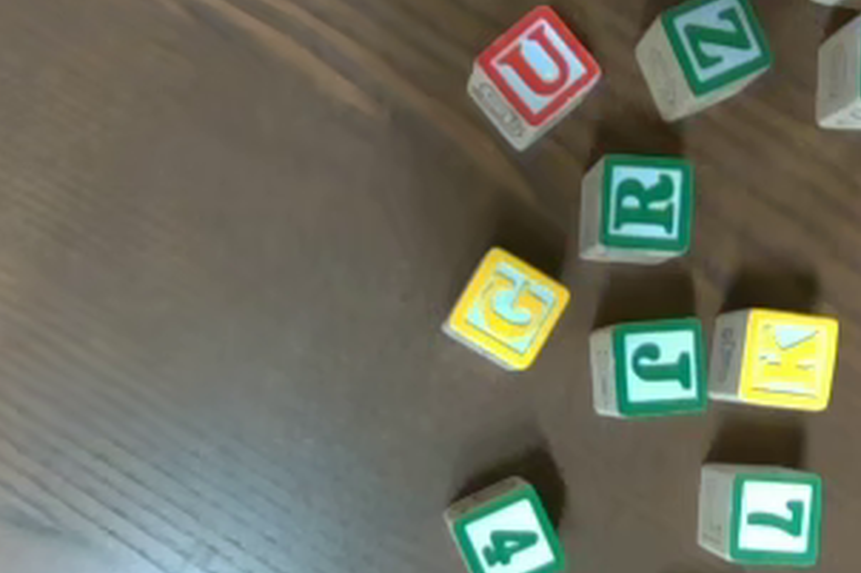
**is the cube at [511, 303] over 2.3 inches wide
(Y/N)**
N

